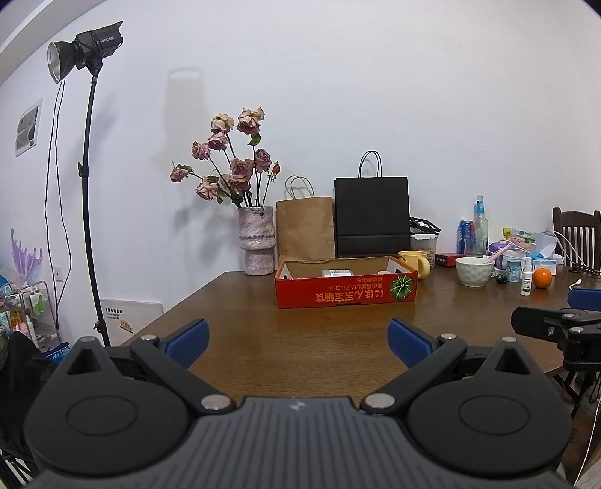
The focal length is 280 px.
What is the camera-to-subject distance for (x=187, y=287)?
1140 millimetres

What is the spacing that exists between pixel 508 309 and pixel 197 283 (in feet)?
3.62

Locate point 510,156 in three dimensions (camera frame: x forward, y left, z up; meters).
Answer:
(0.927, -0.934, 0.417)

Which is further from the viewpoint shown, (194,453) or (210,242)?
(210,242)

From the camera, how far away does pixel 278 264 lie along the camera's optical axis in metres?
1.03

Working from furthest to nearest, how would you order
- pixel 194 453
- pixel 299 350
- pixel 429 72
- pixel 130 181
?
pixel 130 181 > pixel 429 72 > pixel 299 350 > pixel 194 453

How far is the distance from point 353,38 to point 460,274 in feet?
3.34

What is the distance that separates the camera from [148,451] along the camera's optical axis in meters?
0.04

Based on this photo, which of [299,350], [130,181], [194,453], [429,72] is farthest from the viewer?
[130,181]

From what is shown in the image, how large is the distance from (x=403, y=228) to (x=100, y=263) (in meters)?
1.40

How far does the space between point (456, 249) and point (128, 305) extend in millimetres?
1509

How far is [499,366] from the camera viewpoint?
0.07 metres

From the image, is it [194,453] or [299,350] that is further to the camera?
[299,350]

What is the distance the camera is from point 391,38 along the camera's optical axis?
90.9 centimetres

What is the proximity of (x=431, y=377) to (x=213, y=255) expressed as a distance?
1.11 m

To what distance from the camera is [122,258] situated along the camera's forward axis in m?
1.15

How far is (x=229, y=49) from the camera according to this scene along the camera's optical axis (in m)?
0.97

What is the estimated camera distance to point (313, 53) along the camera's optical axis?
953mm

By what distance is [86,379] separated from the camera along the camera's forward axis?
5.4cm

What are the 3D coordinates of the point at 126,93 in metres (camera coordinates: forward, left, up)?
(1.034, 0.856, 0.779)

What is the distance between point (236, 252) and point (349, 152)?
588mm

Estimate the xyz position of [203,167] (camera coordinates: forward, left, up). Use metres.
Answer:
(1.054, 0.389, 0.336)

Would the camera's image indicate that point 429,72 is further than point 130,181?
No
